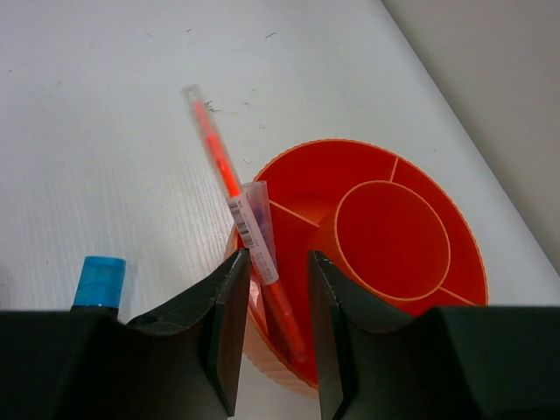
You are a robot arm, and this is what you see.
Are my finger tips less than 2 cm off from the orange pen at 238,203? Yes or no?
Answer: No.
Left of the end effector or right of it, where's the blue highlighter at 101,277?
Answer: left
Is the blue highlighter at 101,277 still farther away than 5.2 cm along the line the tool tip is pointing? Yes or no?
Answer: No.
